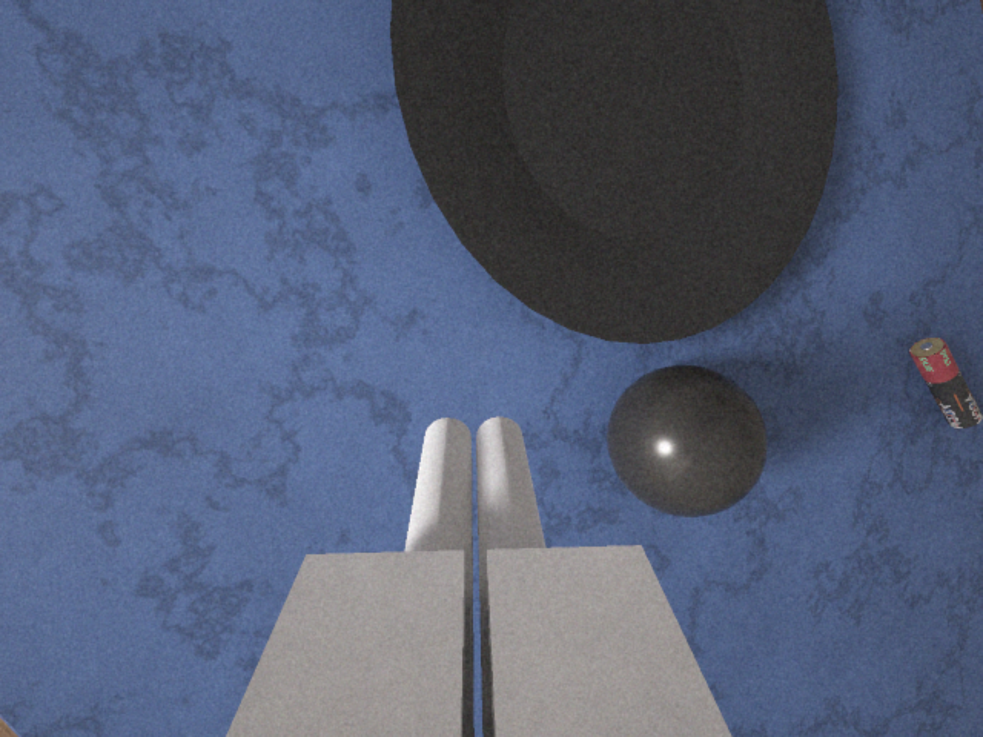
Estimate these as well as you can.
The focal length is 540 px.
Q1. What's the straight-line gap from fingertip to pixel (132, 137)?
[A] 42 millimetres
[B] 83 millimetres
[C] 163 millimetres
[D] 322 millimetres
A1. [C]

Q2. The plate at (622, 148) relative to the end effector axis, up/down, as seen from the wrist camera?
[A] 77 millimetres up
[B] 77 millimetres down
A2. [A]

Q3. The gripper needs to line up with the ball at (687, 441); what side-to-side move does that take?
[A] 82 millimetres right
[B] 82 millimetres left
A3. [A]

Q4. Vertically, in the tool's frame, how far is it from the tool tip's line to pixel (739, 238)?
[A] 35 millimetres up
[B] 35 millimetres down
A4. [A]

